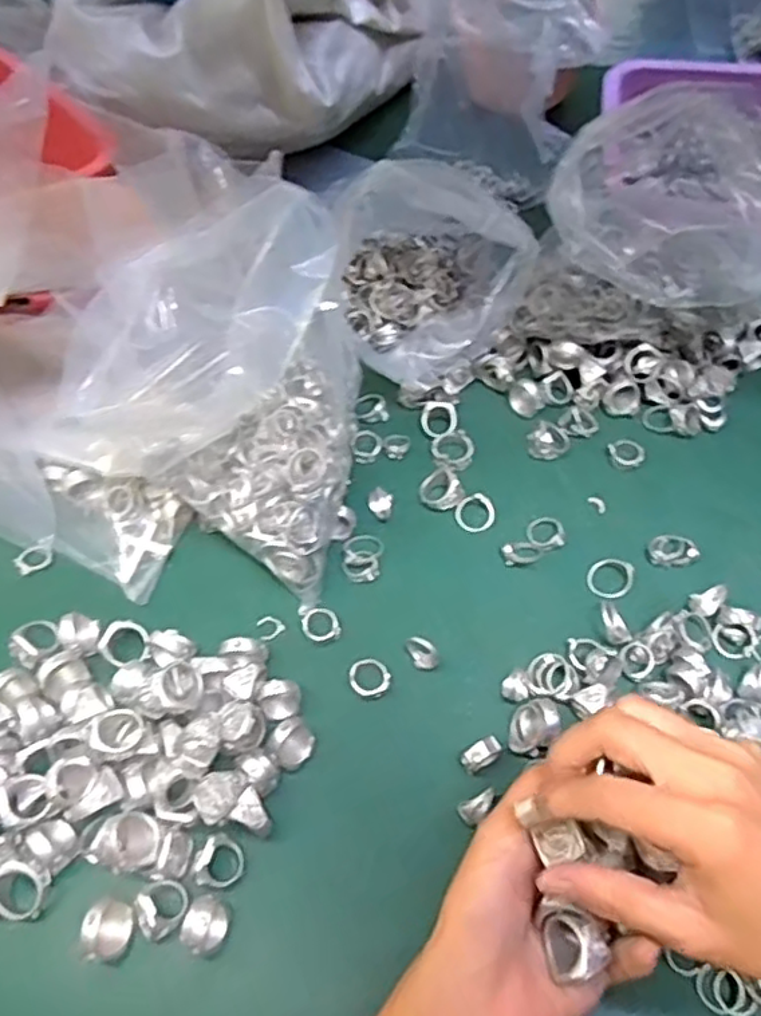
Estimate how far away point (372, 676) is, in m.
0.435
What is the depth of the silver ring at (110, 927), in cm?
35.9
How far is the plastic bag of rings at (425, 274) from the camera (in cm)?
55.9
